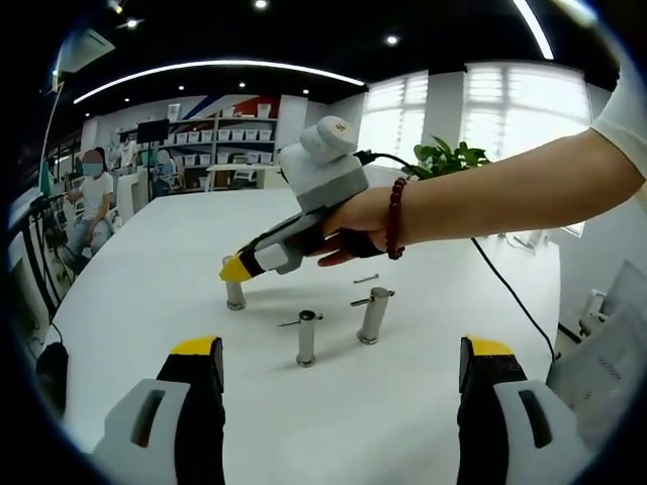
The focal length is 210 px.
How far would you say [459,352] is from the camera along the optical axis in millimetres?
206

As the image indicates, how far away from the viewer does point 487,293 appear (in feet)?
1.104

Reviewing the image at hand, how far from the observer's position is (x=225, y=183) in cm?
413.0

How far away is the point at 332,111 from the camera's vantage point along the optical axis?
16.388 feet

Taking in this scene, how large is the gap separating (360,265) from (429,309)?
15.3 centimetres

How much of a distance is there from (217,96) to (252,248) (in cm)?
592.8

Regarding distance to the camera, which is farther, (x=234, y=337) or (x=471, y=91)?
(x=471, y=91)

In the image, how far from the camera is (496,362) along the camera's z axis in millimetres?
67

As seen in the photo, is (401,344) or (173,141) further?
(173,141)

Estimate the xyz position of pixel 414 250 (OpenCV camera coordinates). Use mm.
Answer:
(189, 9, 495)

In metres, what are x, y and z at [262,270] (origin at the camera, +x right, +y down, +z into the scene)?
(-0.075, 0.024, 0.204)

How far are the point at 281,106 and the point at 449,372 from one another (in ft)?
18.947

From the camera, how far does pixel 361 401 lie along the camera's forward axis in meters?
0.150

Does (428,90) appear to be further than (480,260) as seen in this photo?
Yes

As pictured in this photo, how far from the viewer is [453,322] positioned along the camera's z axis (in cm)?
25.9

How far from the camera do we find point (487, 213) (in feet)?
0.439

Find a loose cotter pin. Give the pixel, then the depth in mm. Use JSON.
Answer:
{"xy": [366, 278], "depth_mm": 348}

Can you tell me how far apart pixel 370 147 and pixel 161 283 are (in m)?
4.257
